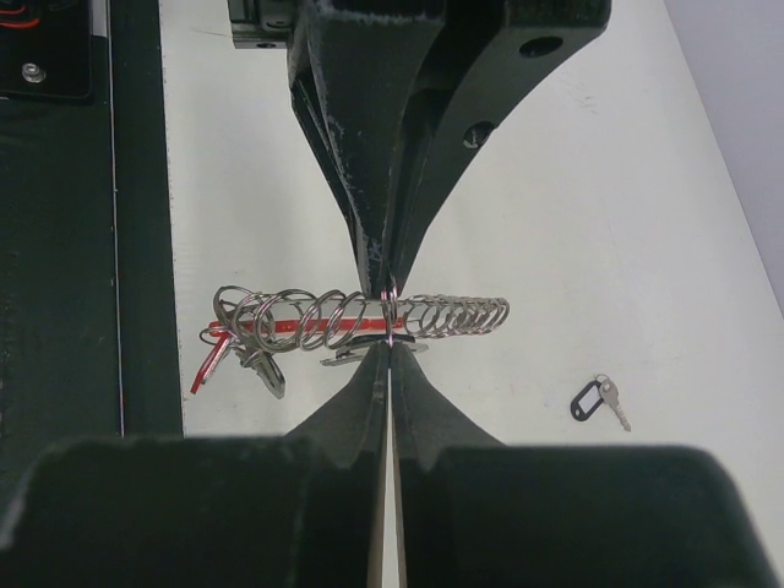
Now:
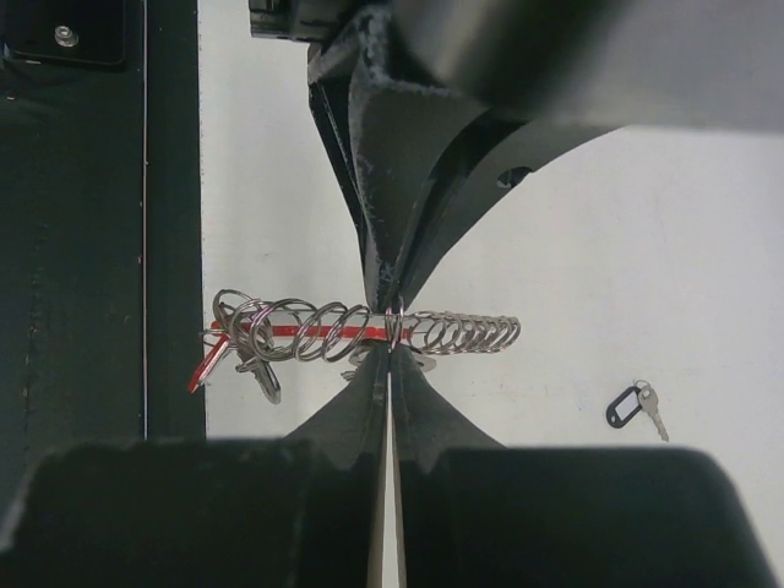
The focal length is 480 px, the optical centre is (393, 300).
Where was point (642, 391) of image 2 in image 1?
[603, 385]
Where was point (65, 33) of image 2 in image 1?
[32, 70]
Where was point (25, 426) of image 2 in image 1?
[0, 451]
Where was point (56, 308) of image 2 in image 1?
[30, 332]
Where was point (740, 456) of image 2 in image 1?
[698, 441]
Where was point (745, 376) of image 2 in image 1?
[697, 366]
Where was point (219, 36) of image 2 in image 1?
[183, 69]
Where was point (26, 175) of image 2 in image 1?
out of view
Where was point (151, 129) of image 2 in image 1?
[119, 157]
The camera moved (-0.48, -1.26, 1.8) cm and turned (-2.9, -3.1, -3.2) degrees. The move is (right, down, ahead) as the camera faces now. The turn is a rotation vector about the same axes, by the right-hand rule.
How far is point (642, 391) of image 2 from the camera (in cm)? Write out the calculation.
Same point in image 1: (603, 385)
Lens distortion: small
Corrected for the turn = (603, 385) rotated by (2.9, 3.1, 3.2) degrees = (628, 374)
Shift in y = 374 − 391 = -17 px
Pixels from centre = 374 − 300 = 74 px
Depth = (focal length × move down − pixels from centre × move ahead) / shift = (480 × (-1.26) − 74 × 1.8) / (-17) = (-604.8 − 133.2) / (-17) = -738 / (-17) = 43.4 cm
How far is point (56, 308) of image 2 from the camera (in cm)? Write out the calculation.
Same point in image 1: (30, 332)
Lens distortion: small
Corrected for the turn = (30, 332) rotated by (2.9, 3.1, 3.2) degrees = (69, 288)
Shift in y = 288 − 308 = -20 px
Pixels from centre = 288 − 300 = -12 px
Depth = (focal length × move down − pixels from centre × move ahead) / shift = (480 × (-1.26) − (-12) × 1.8) / (-20) = (-604.8 − (-21.6)) / (-20) = -583.2 / (-20) = 29.2 cm
